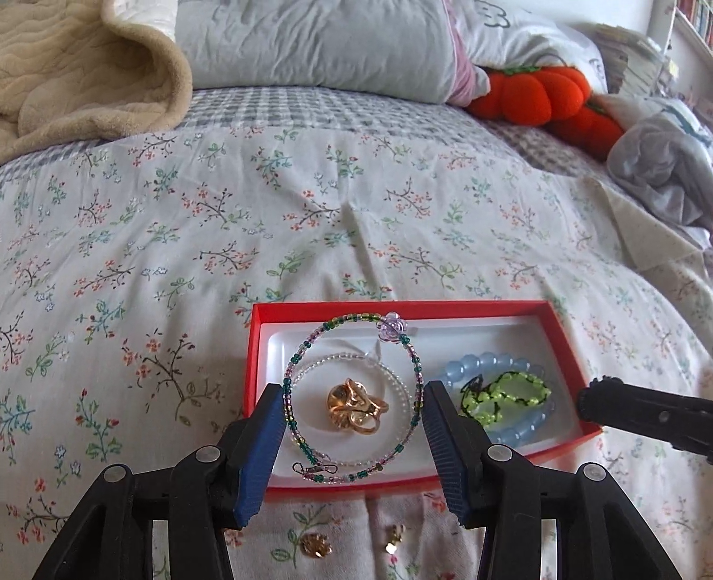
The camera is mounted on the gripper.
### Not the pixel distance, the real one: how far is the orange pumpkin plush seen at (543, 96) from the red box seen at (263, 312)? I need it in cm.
Approx. 76 centimeters

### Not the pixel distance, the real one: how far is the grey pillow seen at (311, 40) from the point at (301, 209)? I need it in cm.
Approx. 42 centimeters

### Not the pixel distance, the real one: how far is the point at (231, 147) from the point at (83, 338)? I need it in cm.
Approx. 26 centimeters

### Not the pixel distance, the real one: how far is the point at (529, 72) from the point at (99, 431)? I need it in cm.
Approx. 95 centimeters

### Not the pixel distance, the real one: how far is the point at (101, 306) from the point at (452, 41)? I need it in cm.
Approx. 70 centimeters

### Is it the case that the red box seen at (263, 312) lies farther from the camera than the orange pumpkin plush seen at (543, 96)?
No

